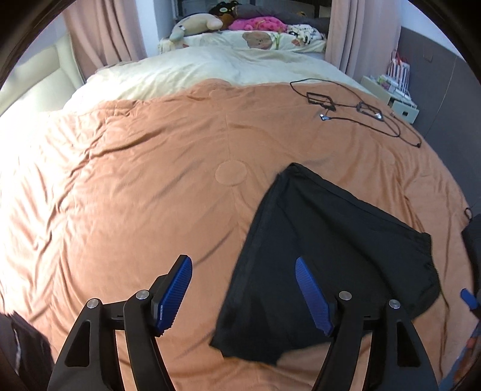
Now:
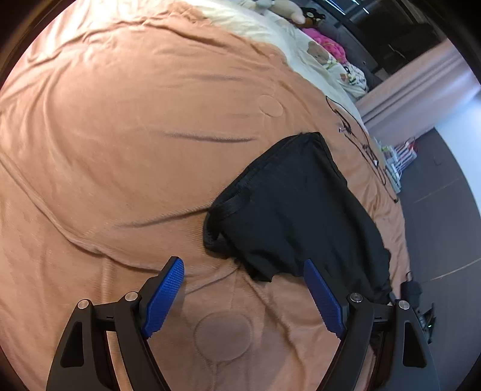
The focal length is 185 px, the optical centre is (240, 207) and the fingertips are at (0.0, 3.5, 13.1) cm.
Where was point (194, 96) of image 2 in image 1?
[163, 223]
